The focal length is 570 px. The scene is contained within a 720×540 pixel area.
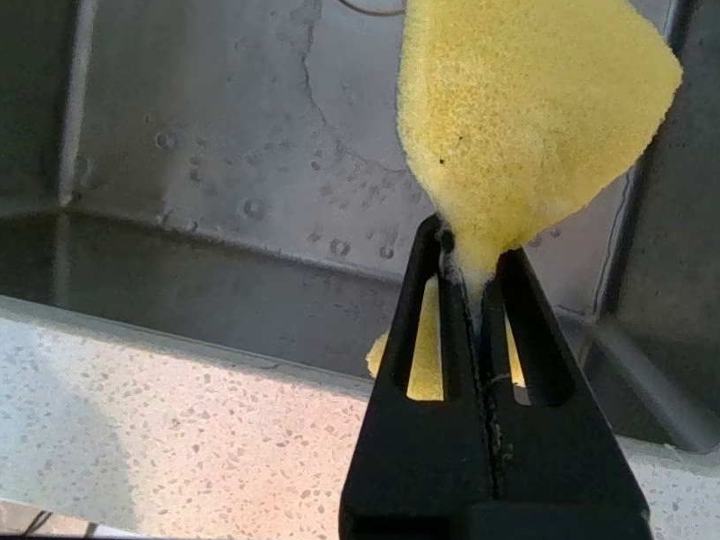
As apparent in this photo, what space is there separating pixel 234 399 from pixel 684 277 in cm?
27.3

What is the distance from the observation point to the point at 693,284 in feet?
1.050

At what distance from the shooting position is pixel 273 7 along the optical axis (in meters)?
0.463

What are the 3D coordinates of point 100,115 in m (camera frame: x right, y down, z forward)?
(-0.219, -0.132, 0.496)

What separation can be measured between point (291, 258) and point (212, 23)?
0.205 metres

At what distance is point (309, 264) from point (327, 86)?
5.83 inches

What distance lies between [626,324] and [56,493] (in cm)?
37.5

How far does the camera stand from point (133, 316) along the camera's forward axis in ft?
1.045

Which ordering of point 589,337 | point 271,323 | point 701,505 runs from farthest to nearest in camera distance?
point 589,337 > point 271,323 > point 701,505

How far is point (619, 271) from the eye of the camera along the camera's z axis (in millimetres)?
434

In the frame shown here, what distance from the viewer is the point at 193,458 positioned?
11.54 inches

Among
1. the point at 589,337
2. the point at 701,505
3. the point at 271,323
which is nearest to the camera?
the point at 701,505

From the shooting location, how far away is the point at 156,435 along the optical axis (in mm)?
294

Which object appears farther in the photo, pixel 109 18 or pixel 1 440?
pixel 109 18

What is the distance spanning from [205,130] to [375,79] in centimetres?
14.9

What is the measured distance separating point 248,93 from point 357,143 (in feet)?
0.331

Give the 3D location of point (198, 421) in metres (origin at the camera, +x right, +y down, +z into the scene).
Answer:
(-0.080, 0.075, 0.290)

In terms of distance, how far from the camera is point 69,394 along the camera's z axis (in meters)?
0.296

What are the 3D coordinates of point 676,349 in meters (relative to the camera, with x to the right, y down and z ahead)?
(0.193, 0.049, 0.327)

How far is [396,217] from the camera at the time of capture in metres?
0.465

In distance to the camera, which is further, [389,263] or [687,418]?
[389,263]

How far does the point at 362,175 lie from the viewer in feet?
1.529

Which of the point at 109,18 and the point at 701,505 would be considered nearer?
the point at 701,505
